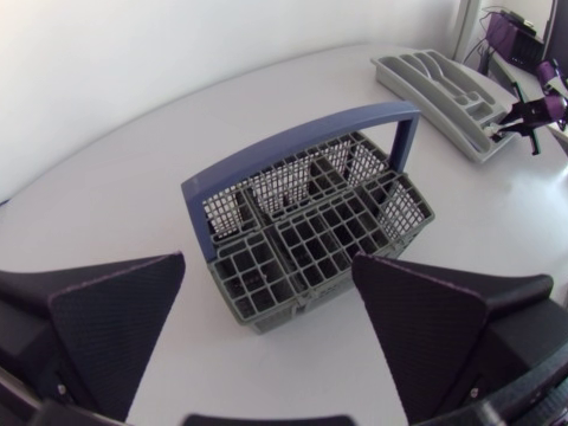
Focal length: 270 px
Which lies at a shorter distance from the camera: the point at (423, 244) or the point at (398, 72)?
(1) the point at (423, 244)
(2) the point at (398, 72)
1
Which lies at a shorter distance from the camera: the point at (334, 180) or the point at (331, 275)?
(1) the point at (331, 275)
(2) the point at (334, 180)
1
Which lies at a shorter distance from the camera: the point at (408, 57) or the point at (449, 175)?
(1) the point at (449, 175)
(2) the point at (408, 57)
1
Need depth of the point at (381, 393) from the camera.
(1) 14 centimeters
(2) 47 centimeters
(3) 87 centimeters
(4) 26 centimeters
4
